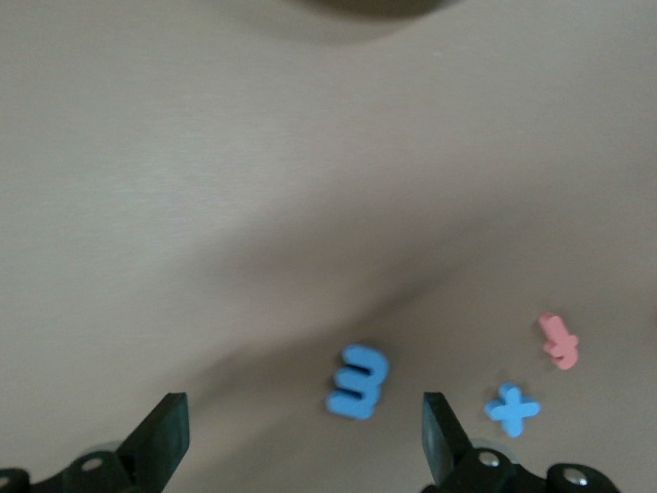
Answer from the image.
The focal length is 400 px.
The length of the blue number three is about 3.9 cm.
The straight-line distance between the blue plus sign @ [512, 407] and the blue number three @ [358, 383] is 9.2 cm.
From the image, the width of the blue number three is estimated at 2.5 cm.
